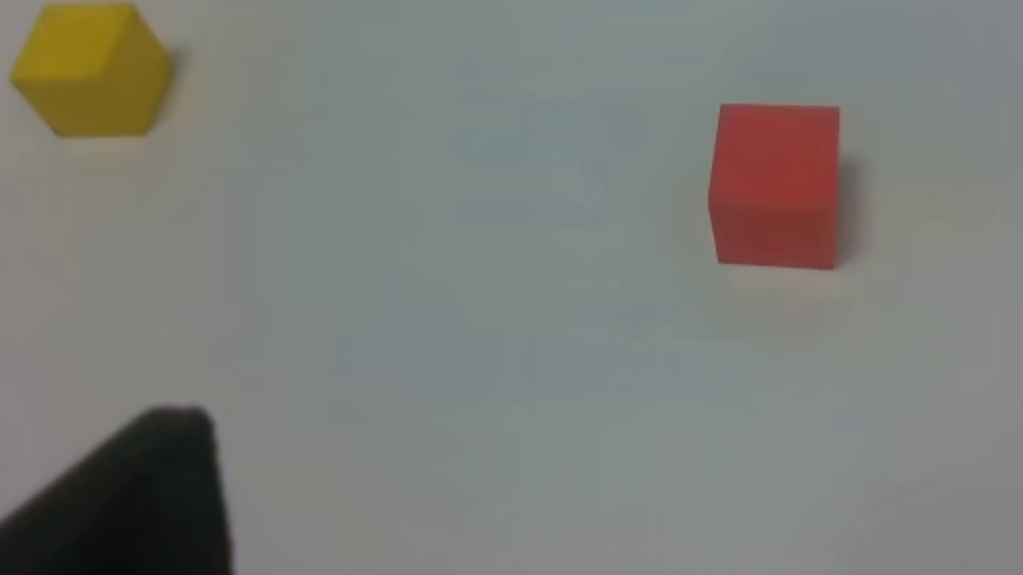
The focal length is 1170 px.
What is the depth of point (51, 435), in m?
0.410
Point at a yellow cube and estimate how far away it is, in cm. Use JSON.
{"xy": [90, 67], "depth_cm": 46.7}
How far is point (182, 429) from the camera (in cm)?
11.0
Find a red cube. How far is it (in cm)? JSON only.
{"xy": [775, 184], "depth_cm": 37.0}
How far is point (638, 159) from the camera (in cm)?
43.2
